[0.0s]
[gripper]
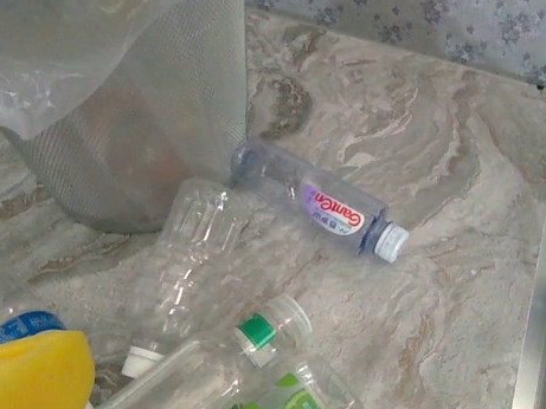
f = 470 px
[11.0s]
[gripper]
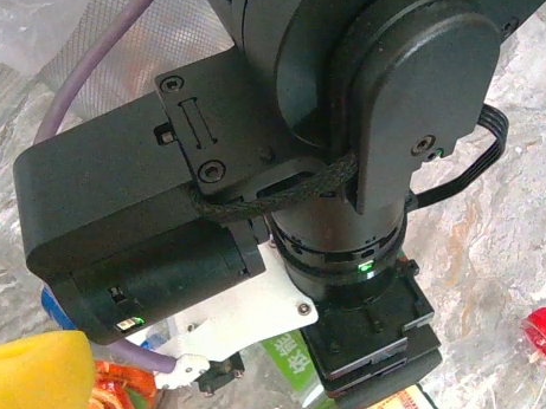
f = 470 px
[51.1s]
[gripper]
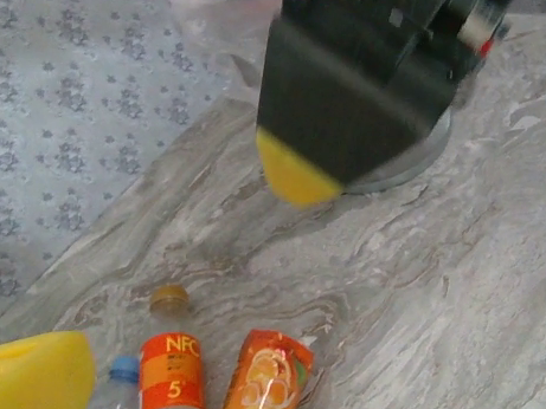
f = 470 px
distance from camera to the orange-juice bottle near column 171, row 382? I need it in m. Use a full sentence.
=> Along the camera's viewing axis, the orange-juice bottle near column 171, row 382 is 0.422 m out.
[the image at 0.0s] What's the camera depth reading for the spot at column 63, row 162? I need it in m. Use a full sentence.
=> The z-distance from the camera to the spot at column 63, row 162 is 0.383 m.
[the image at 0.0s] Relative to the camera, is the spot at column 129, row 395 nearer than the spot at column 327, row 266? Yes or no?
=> yes
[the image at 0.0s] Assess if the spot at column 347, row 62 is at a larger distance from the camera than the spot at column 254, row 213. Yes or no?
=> yes
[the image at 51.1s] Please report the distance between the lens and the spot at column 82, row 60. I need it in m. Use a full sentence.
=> Relative to the camera, the spot at column 82, row 60 sits at a depth of 0.640 m.
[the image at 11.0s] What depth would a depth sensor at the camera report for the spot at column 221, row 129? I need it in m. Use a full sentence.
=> By my estimate, the spot at column 221, row 129 is 0.134 m from the camera.
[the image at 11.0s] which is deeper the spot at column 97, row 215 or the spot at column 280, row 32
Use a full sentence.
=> Comparing how far the spot at column 97, row 215 and the spot at column 280, row 32 are from the camera, the farther is the spot at column 97, row 215.
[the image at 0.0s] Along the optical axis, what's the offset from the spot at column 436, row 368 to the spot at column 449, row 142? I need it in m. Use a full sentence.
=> Compared with the spot at column 436, row 368, the spot at column 449, row 142 is farther from the lens by 0.155 m.
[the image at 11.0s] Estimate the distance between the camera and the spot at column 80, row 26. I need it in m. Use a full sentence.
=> Measured from the camera, the spot at column 80, row 26 is 0.297 m away.
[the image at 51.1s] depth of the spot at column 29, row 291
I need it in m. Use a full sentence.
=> The depth of the spot at column 29, row 291 is 0.671 m.
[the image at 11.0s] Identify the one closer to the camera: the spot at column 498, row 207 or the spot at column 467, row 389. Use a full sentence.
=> Of the spot at column 498, row 207 and the spot at column 467, row 389, the camera is closer to the spot at column 467, row 389.
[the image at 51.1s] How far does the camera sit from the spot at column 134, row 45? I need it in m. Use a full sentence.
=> The spot at column 134, row 45 lies at roughly 0.684 m from the camera.
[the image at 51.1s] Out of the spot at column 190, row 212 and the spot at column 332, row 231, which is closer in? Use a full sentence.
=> The spot at column 190, row 212 and the spot at column 332, row 231 differ in depth, and the closer of them is the spot at column 332, row 231.
